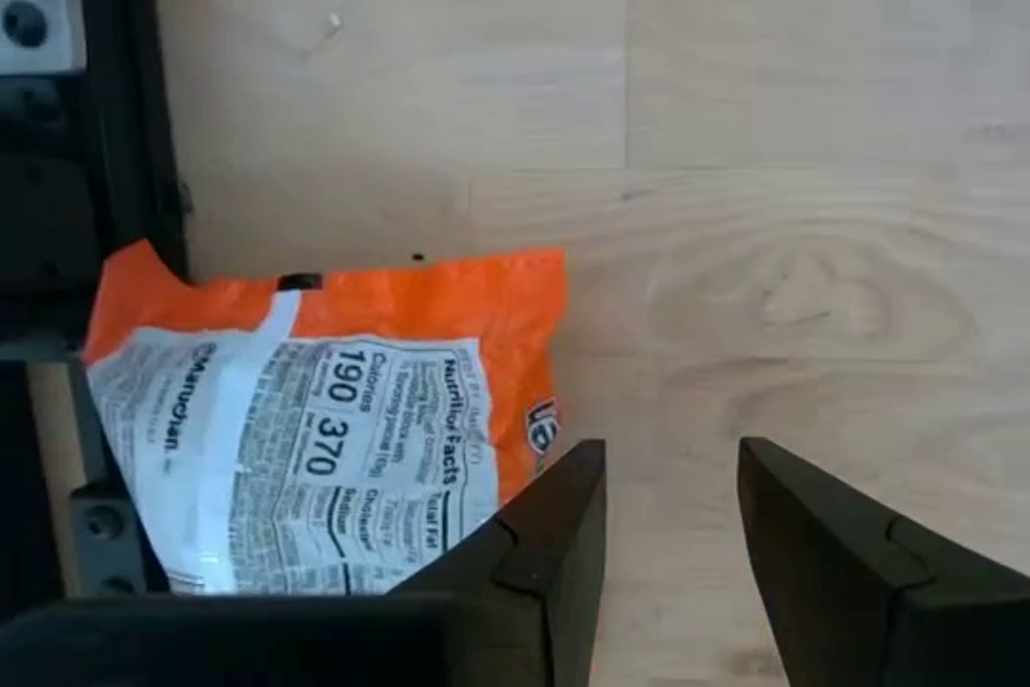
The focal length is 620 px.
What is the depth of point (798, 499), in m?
0.079
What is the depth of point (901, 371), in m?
0.156
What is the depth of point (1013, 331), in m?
0.150
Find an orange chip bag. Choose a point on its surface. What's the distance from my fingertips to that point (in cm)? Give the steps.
Where the fingertips would meet: pixel (667, 458), depth ≈ 11.0 cm
Orange chip bag: pixel (338, 449), depth ≈ 12.5 cm
Ahead = object depth − fingertip depth = 12.5 − 11.0 = 1.5 cm
Right of the fingertips ≈ -6.5 cm
Down from the fingertips ≈ 0.1 cm
Total distance = √(ahead² + right² + down²) = √(1.5² + (-6.5)² + 0.1²) = 6.7 cm
